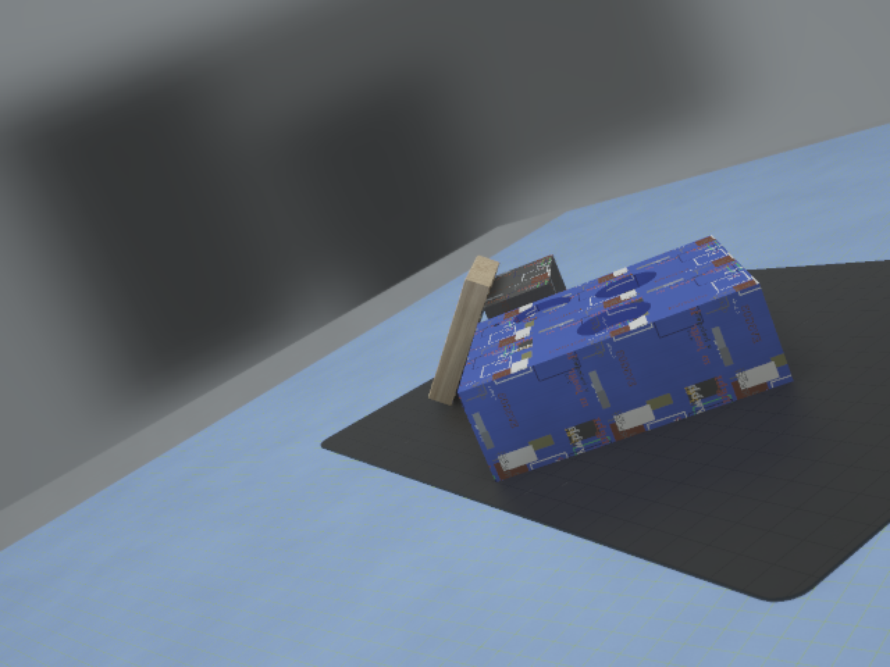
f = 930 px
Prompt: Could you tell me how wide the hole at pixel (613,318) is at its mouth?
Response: Approx. 4 cm

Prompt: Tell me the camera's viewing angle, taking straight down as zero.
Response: Approx. 78°

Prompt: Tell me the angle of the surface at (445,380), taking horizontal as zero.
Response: Approx. 90°

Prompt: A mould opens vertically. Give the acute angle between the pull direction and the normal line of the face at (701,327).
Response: Approx. 90°

